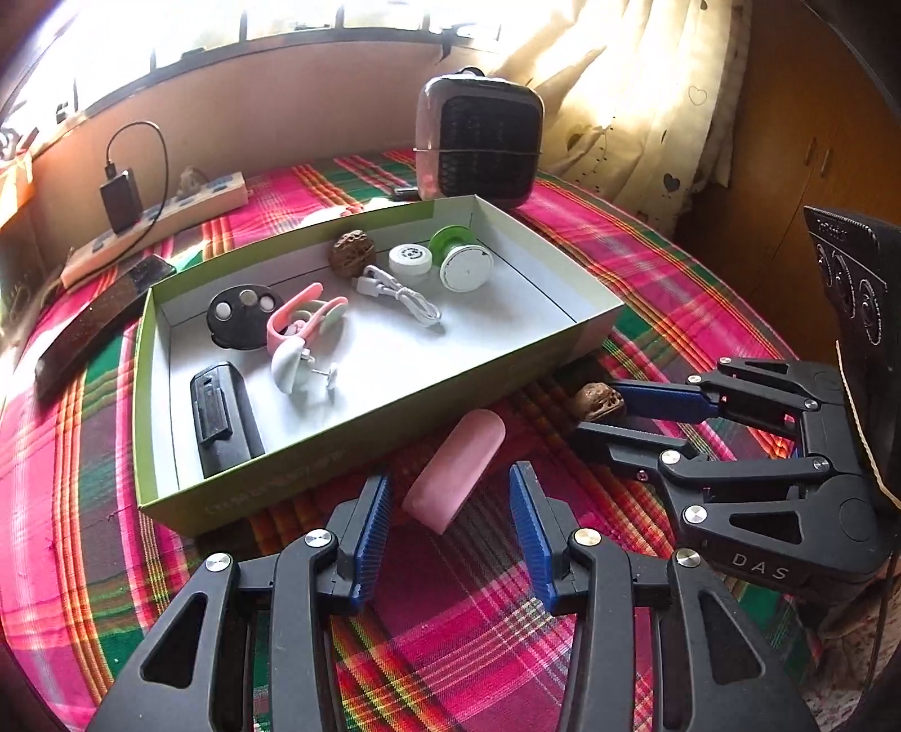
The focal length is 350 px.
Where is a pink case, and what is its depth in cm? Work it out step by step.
Position in the image: (455, 468)
Endpoints: (435, 453), (477, 481)
Span in pixels = √((477 − 435)² + (481 − 453)²) = 50 px
Physical span ≈ 1.8 cm
Depth = focal length × physical span / span in pixels = 350 × 1.8 / 50 = 12.6 cm
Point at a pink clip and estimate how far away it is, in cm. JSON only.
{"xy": [324, 313], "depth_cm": 16.8}
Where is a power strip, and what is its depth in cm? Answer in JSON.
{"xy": [223, 194], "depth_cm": 27.4}
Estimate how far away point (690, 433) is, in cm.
16.8
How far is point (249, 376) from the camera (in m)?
0.157
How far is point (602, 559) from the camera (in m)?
0.068
